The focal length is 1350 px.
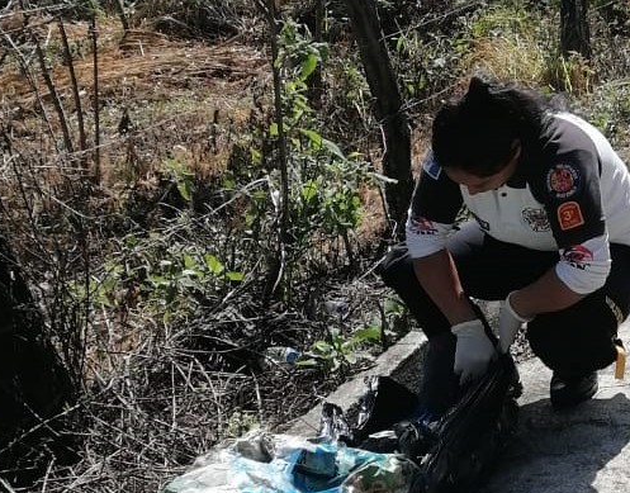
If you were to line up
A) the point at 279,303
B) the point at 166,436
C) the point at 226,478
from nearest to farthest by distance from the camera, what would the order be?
the point at 226,478, the point at 166,436, the point at 279,303

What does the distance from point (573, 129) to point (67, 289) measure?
62.9 inches

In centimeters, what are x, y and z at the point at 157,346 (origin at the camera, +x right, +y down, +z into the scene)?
(-52, 34, 458)

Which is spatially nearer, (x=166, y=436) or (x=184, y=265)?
(x=166, y=436)

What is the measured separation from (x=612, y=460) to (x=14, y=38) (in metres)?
2.53

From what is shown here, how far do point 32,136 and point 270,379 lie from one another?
5.21 ft

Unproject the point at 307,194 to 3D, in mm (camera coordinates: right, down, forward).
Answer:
(-25, -187, 4940)

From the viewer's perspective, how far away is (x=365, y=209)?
626 centimetres

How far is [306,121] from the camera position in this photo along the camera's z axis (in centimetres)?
585

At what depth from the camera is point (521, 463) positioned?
3939 mm

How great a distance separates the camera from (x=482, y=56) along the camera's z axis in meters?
8.34

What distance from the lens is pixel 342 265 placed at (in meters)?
5.28

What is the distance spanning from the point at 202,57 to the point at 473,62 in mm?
3732

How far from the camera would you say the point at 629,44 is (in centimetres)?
841

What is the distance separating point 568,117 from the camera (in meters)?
3.88

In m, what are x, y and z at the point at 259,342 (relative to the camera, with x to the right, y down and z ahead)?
(-0.19, 0.34, 4.73)

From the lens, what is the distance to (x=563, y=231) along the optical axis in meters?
3.77

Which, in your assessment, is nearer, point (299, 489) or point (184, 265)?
point (299, 489)

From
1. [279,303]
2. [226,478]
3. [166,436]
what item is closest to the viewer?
[226,478]

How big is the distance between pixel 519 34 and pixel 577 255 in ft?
17.6

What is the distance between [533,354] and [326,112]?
3302mm

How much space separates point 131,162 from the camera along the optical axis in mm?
7587

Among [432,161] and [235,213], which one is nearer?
[432,161]
